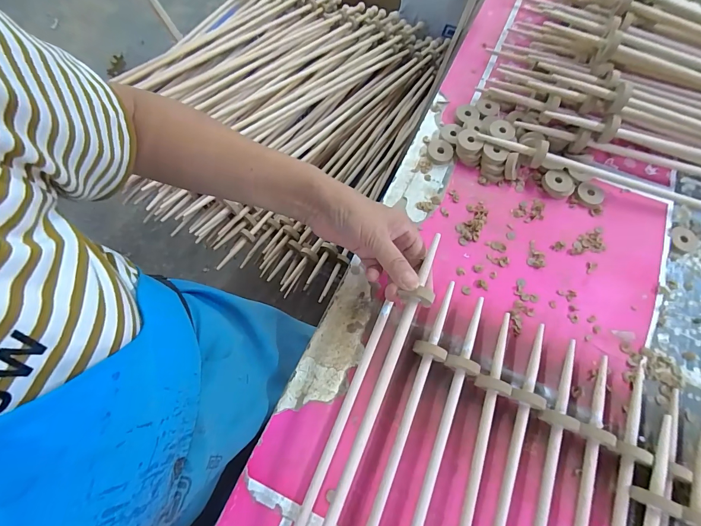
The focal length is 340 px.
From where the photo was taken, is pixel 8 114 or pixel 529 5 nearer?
pixel 8 114

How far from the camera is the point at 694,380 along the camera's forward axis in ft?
1.267

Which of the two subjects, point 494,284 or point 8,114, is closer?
point 8,114

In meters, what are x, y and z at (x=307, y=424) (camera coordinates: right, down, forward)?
(-0.044, 0.166, 0.352)

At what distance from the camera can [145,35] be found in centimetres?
144.4

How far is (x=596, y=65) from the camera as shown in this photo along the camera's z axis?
443 mm

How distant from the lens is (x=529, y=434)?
0.362 m

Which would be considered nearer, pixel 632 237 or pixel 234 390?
pixel 234 390

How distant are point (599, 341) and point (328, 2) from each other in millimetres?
942

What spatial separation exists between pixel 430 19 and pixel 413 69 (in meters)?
0.151

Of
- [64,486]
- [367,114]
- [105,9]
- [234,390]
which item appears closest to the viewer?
[64,486]

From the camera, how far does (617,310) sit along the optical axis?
1.336ft

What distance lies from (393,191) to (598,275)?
0.273m

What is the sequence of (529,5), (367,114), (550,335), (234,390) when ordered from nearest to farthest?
(234,390) < (550,335) < (529,5) < (367,114)

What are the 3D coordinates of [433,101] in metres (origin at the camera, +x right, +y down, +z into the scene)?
(0.124, -0.239, 0.511)

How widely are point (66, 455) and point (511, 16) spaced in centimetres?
77.2

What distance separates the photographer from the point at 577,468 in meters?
0.346

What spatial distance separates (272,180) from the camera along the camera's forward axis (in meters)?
0.330

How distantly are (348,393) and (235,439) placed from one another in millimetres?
118

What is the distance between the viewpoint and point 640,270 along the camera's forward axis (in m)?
0.421

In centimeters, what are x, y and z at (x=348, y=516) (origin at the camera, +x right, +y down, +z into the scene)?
(-0.2, 24.1, 32.6)

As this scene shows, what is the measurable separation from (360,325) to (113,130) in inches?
11.40

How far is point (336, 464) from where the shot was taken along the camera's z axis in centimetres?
34.4
